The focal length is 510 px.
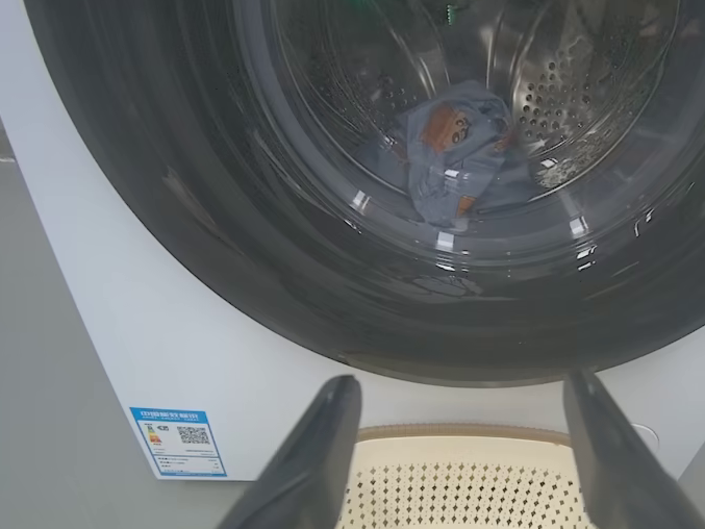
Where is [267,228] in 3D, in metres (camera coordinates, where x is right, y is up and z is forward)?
(-0.049, 0.021, 0.331)

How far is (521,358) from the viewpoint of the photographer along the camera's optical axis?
13.57 inches

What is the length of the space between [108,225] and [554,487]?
41.4cm

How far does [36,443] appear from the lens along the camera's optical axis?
59.4 centimetres

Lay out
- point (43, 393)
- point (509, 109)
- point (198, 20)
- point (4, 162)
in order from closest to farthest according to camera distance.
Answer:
1. point (198, 20)
2. point (509, 109)
3. point (43, 393)
4. point (4, 162)

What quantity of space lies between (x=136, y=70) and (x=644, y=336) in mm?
342

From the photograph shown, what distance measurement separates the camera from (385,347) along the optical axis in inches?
14.20

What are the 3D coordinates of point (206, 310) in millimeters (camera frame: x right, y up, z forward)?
(-102, -35, 402)

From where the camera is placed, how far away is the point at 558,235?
0.352 meters

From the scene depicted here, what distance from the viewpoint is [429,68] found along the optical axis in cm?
38.9

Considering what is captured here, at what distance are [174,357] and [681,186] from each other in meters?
0.393

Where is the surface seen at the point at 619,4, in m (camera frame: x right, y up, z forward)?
(0.167, 0.168, 0.301)

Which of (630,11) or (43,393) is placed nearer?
(630,11)

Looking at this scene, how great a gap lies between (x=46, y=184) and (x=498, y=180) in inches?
11.73

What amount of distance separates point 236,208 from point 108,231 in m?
0.101

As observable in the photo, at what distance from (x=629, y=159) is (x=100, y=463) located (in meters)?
0.577

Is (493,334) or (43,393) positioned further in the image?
(43,393)

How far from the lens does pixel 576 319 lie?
0.325 m

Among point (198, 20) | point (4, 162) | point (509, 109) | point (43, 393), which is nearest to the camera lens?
point (198, 20)

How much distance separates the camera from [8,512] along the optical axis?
53.3 centimetres

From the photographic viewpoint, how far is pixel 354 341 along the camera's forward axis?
0.361 m

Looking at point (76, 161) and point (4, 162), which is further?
point (4, 162)

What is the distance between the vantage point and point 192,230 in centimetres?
33.1
